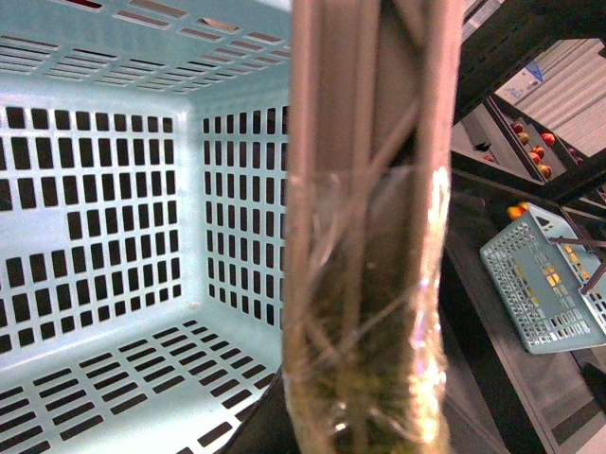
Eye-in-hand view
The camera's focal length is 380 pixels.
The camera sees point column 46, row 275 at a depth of 0.276 meters.
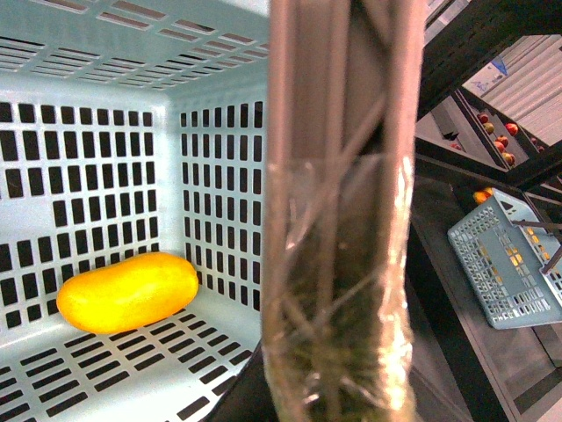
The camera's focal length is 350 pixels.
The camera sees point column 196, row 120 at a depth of 0.304 meters.
